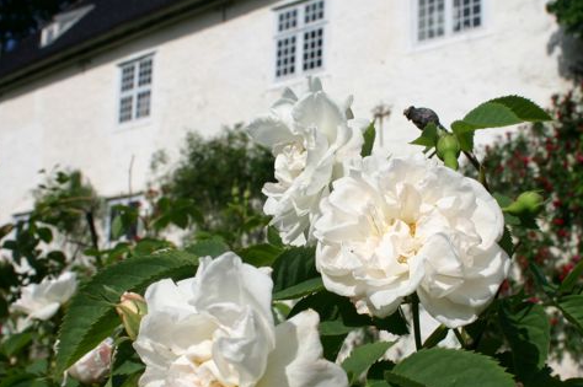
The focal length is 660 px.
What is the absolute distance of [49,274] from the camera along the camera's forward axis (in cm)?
271

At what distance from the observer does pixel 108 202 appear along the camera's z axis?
13320 millimetres

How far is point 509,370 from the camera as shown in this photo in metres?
0.81

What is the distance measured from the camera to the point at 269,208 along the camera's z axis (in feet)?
2.97

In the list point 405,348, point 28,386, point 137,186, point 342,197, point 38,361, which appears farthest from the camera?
point 137,186

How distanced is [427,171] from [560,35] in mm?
7998

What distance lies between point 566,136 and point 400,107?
251cm

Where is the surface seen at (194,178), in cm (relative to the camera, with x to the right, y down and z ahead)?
(-160, -24, 1115)

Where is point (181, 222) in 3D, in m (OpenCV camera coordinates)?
(-0.34, 0.09, 2.06)

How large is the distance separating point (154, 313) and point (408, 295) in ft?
0.91

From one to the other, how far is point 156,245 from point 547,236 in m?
6.86

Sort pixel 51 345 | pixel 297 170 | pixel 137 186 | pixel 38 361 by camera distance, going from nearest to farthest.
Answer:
pixel 297 170, pixel 38 361, pixel 51 345, pixel 137 186

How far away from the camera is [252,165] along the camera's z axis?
35.3 ft

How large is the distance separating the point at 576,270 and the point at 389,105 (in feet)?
28.2

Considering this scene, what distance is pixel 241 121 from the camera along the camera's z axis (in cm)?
1128

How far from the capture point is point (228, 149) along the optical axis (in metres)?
11.1

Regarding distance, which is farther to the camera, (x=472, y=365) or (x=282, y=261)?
(x=282, y=261)

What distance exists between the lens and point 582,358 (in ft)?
22.7

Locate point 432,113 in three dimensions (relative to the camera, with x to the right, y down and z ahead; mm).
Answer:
(207, -117, 954)

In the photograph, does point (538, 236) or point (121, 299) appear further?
point (538, 236)

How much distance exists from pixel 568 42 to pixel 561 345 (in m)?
3.62

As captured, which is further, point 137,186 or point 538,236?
point 137,186

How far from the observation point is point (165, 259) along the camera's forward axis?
88 cm
